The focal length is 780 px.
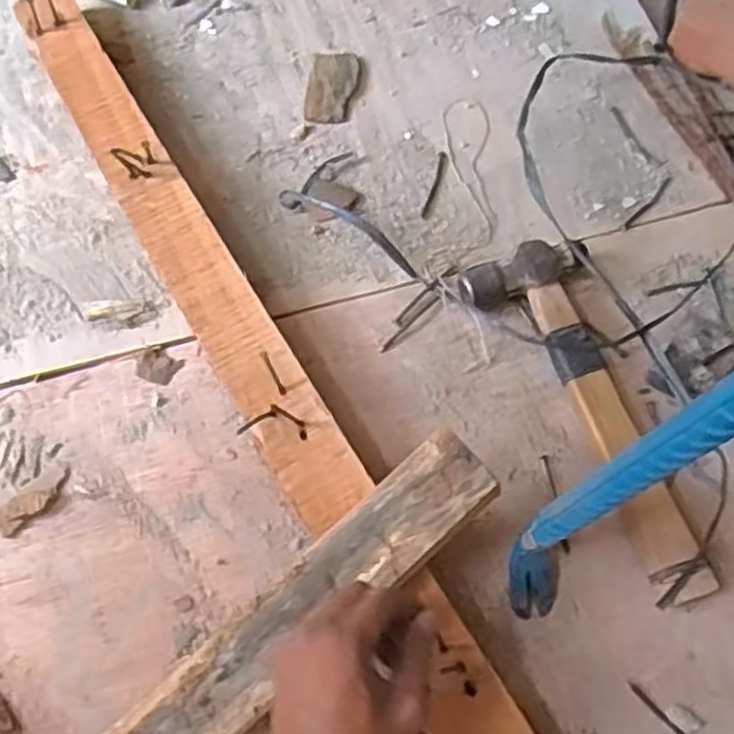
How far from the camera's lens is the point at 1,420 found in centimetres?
62.7

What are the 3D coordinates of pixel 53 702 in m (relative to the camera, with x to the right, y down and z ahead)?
(-0.216, 0.232, 0.541)

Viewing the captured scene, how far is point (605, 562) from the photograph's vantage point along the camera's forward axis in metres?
0.572

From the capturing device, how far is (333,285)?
0.674 m

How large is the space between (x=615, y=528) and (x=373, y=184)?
363 millimetres

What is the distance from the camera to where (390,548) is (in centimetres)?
51.3

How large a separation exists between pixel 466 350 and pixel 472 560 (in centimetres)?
17.2

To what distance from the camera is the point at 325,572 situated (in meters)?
0.510

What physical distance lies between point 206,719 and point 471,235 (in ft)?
1.432

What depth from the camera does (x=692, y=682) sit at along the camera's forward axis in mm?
540

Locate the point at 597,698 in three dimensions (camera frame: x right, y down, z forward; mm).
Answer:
(159, 229, 540)

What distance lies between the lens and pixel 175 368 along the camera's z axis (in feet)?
2.114

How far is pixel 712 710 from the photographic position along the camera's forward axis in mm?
533

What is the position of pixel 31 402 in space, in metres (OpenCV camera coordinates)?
(-0.271, 0.029, 0.632)

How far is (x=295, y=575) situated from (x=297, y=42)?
0.540m

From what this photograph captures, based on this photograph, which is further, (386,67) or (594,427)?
(386,67)

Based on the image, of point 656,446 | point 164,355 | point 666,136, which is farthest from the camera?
point 666,136

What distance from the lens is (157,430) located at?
0.624 meters

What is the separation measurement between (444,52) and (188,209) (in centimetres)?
31.1

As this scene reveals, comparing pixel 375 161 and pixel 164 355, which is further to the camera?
pixel 375 161

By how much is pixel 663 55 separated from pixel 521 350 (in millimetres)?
350

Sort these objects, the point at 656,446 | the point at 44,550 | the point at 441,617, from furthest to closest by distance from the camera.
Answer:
the point at 44,550 > the point at 441,617 > the point at 656,446

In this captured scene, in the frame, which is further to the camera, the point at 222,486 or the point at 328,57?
the point at 328,57
